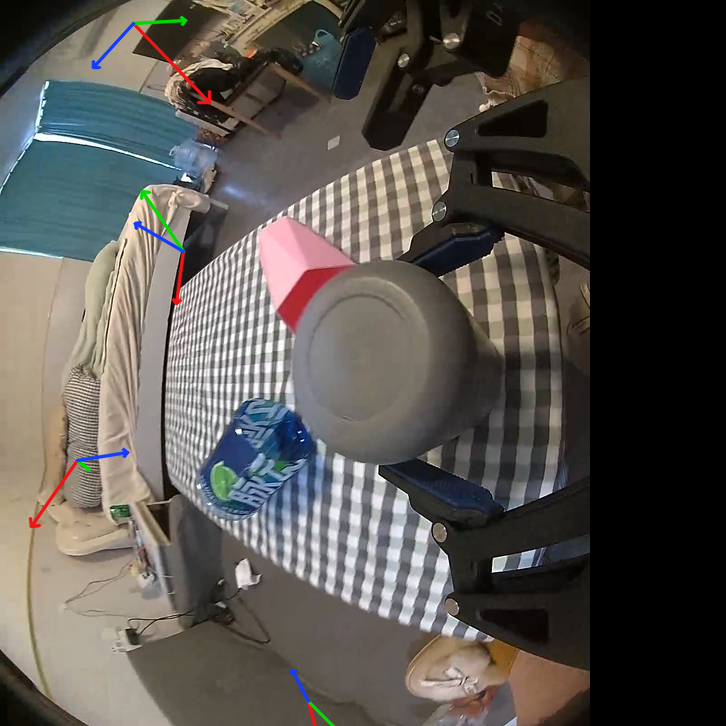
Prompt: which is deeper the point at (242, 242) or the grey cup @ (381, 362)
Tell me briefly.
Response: The point at (242, 242) is more distant.

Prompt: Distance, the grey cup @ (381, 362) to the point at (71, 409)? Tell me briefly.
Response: Estimated: 179.6 cm.

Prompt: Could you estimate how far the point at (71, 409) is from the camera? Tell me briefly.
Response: It's about 116.8 cm away.

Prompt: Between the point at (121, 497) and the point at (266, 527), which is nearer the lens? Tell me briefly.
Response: The point at (266, 527) is nearer the lens.

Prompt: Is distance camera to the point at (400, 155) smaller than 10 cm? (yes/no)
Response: no

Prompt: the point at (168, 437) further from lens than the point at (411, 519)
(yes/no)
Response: yes

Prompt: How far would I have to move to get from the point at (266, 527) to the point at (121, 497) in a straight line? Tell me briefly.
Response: Just about 137.7 cm.

